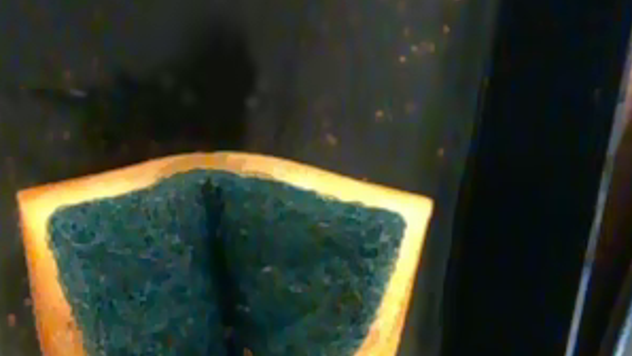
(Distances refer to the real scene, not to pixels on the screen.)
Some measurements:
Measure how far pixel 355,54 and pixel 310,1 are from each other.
1.4 cm.
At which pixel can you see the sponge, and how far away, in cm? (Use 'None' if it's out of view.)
223,310, 8.7 cm
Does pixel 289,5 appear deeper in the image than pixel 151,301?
Yes.
